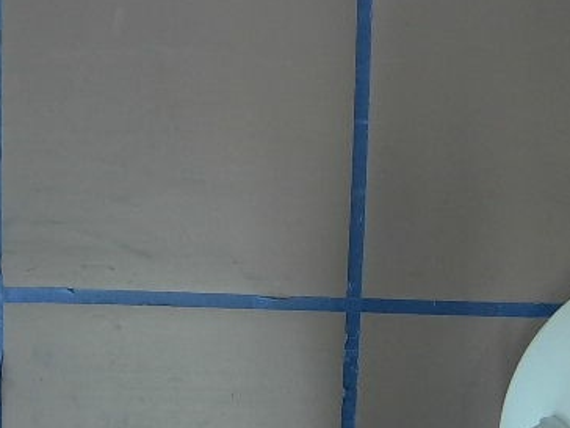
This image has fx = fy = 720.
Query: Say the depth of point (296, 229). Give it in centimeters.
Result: 48.1
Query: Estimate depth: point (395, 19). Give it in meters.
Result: 0.471
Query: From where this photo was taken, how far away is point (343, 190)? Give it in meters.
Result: 0.479
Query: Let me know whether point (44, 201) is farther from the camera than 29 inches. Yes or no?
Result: No
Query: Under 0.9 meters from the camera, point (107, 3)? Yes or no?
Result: Yes
